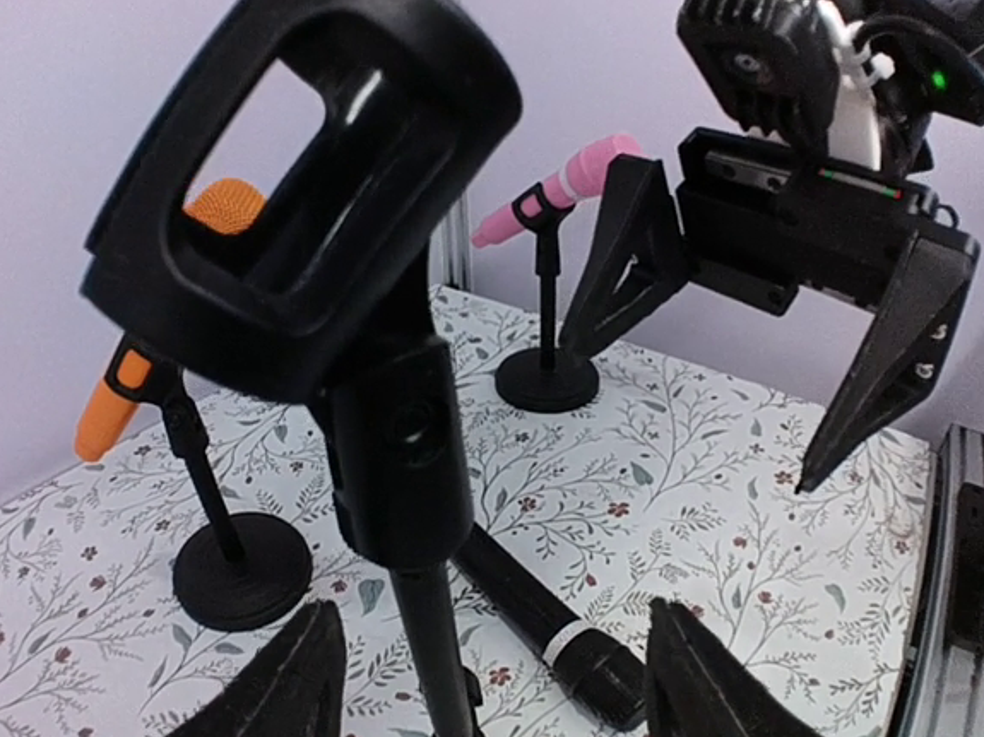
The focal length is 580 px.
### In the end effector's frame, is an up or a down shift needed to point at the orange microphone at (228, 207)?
Move up.

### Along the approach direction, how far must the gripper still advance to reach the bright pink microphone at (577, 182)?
About 0.426 meters.

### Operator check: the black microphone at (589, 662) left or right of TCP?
My answer: right.

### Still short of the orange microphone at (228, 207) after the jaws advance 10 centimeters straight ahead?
yes

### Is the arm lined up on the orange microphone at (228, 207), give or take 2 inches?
no

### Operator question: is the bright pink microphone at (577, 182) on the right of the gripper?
yes

